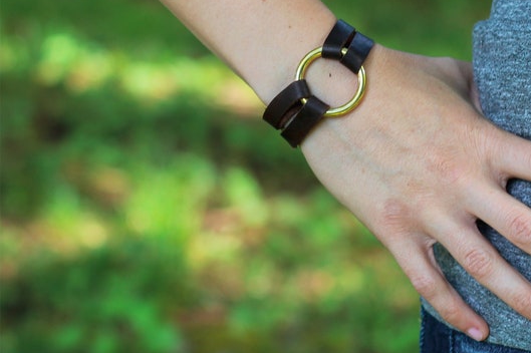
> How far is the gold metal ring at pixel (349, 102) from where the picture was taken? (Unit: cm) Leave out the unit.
71.1
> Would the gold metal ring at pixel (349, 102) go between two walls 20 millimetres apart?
No.
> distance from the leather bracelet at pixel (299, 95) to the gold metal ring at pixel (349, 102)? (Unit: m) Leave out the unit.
0.025
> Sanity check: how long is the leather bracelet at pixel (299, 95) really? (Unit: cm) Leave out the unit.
6.3
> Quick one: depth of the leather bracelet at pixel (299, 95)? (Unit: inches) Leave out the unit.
27.9
